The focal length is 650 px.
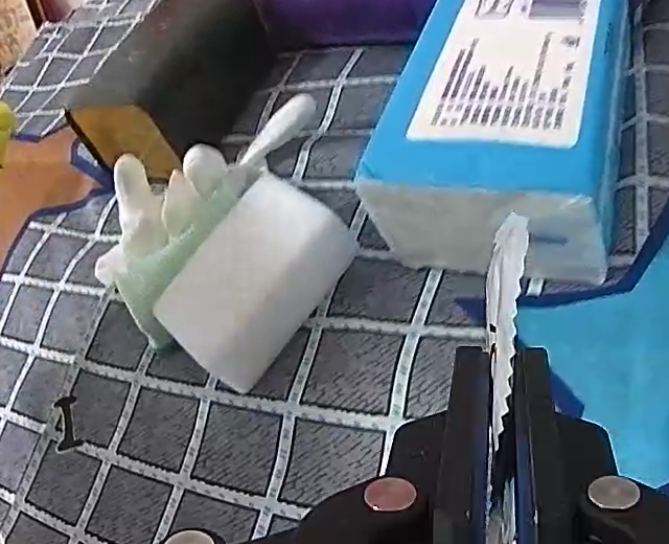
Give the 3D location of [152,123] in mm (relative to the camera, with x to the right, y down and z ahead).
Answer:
(-98, -74, 324)

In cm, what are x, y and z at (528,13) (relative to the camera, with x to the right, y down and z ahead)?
(8.0, -11.1, 25.1)

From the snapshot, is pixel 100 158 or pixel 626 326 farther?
pixel 100 158

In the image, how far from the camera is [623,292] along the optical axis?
0.726 feet

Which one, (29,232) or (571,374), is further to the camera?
(29,232)

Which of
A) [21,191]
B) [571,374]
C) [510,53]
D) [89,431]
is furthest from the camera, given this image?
[21,191]

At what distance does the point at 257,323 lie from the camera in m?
0.247

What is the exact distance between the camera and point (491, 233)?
22.8 centimetres

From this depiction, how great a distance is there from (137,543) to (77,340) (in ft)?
0.386

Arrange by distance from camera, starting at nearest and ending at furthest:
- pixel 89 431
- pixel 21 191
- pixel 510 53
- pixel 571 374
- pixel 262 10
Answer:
pixel 571 374, pixel 510 53, pixel 89 431, pixel 262 10, pixel 21 191

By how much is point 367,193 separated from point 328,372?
0.071m

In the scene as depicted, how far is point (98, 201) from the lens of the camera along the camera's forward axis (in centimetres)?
38.4

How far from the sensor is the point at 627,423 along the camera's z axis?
0.193m

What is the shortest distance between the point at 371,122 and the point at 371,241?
83mm

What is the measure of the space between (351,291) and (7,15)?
0.929 m

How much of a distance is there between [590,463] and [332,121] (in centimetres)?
29.0

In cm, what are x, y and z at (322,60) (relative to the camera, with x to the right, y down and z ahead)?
(-1.1, -12.9, 38.4)

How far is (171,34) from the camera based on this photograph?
13.77 inches

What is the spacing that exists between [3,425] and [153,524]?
0.394 ft

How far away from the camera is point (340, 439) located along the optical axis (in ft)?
0.774

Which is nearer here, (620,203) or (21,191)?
(620,203)

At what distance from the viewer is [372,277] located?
272 mm

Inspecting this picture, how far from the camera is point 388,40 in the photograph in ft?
1.204
